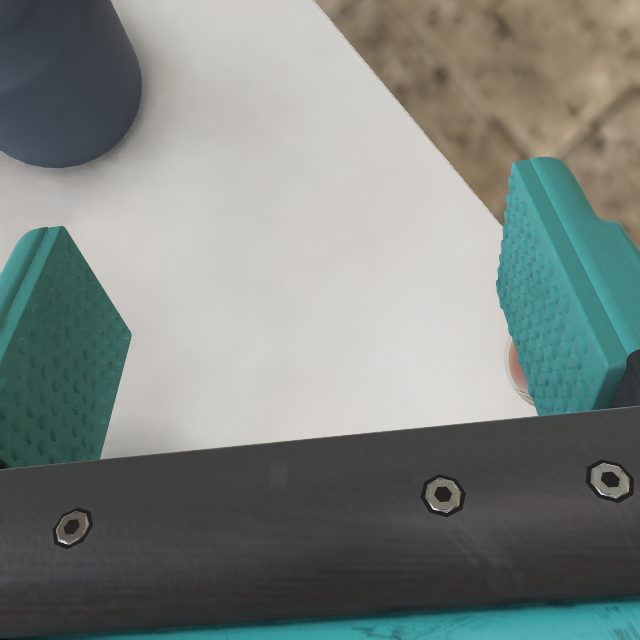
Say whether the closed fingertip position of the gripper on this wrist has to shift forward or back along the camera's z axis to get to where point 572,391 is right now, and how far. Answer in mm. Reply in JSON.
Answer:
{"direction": "back", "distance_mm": 38}

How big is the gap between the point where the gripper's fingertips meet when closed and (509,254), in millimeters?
48

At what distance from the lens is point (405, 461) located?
0.213ft

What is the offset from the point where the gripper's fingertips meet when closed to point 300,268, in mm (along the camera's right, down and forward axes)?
(-9, -24, 279)

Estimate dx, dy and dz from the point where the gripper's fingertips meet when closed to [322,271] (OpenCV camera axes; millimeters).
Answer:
(8, -22, 281)

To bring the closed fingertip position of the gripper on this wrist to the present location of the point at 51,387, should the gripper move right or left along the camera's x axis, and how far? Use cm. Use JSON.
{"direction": "left", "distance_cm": 4.7}

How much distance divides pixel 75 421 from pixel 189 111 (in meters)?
0.34

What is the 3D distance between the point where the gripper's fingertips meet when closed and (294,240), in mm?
282

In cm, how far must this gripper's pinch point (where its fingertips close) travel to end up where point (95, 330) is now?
4.9

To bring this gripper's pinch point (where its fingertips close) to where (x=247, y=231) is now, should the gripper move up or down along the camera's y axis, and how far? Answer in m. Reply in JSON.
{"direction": "up", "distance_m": 0.050}

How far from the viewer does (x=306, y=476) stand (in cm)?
6.5

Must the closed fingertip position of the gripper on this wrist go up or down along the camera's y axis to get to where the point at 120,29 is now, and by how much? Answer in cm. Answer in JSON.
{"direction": "up", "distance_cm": 15.9}

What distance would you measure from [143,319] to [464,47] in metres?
1.12

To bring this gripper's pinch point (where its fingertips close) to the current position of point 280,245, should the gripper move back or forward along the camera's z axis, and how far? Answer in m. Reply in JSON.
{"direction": "forward", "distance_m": 0.278}

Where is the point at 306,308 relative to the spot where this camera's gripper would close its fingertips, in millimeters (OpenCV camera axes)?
(-4, 6, 280)

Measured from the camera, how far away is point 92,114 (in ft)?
1.08

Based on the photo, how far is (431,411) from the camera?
42.0 centimetres

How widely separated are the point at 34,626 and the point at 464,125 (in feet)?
4.28

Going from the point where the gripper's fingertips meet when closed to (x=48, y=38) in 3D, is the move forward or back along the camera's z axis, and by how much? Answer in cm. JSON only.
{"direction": "forward", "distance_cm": 12.9}

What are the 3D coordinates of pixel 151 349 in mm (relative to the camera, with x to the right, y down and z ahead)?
(-121, 21, 399)
